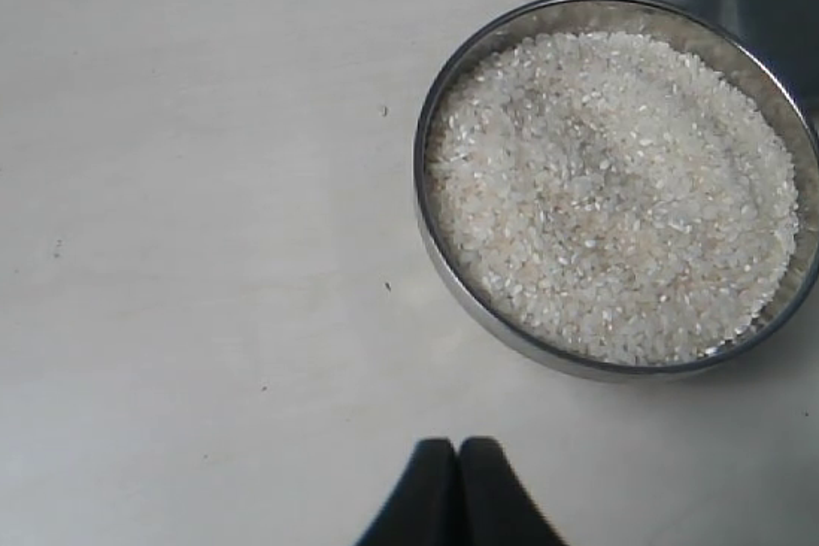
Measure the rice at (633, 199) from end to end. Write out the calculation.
Actual span ≈ 12.6 cm
Endpoints: (430, 199), (795, 199)
Span in pixels = 795 - 430 = 365 px
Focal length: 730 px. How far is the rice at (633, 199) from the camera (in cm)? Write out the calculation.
Depth = focal length · actual span / span in pixels = 730 · 12.6 / 365 = 25.2 cm
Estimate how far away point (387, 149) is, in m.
0.31
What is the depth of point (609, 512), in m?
0.27
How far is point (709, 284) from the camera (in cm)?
24.0
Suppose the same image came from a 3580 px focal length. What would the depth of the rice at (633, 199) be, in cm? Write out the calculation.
Depth = focal length · actual span / span in pixels = 3580 · 12.6 / 365 = 123.6 cm
